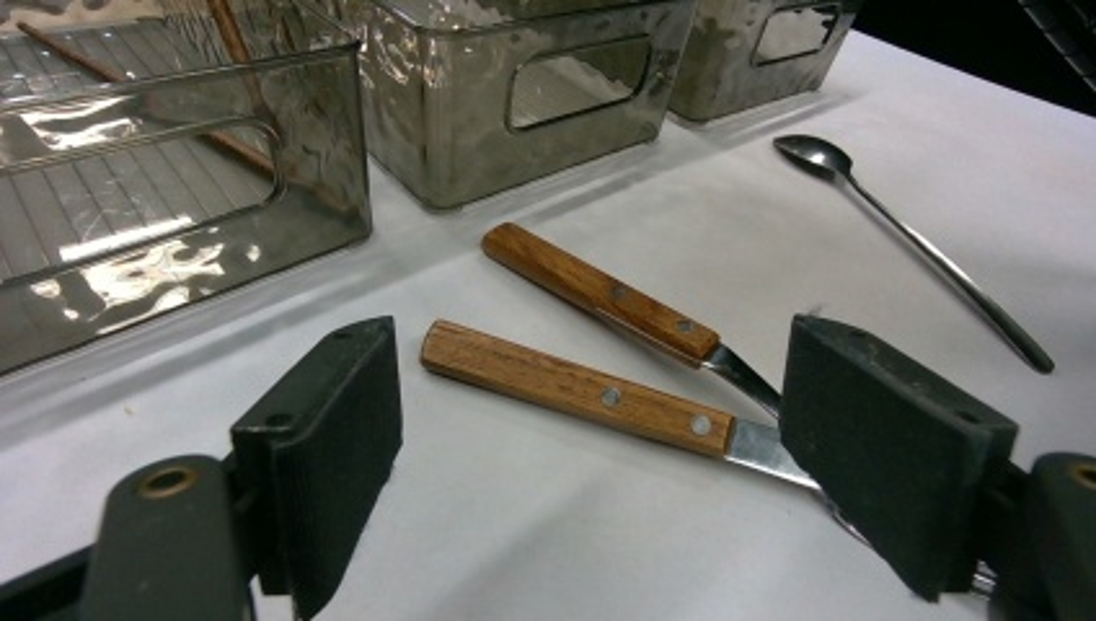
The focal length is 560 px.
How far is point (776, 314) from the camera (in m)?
0.224
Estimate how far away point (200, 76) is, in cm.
14.6
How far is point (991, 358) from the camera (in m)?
0.221
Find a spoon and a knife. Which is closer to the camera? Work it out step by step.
Spoon: at (823, 161), depth ≈ 31.0 cm
Knife: at (469, 355), depth ≈ 17.6 cm
Depths: 17.6 < 31.0
Closer: knife
